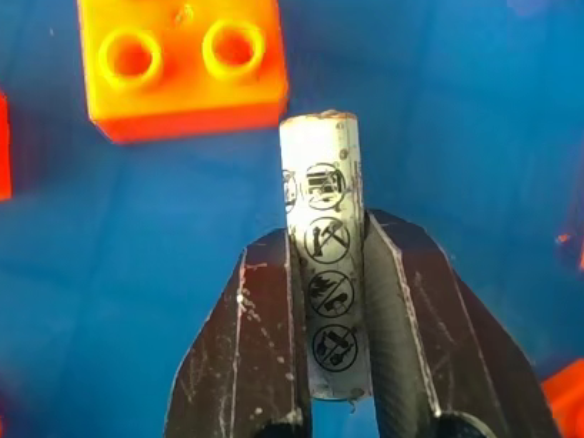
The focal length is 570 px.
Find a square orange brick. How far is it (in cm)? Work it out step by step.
Position in the image: (182, 4)
Edge pixels: (82, 37), (280, 18)
Size in the image = √((280 − 82)² + (37 − 18)²) = 199 px
True size ≈ 3.1 cm
Distance = focal length × true size ÷ size in the image = 570 × 3.1 ÷ 199 = 8.9 cm
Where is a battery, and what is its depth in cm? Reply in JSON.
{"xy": [324, 300], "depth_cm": 9.5}
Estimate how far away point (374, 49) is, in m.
0.11
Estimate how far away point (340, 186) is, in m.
0.10
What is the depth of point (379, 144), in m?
0.11
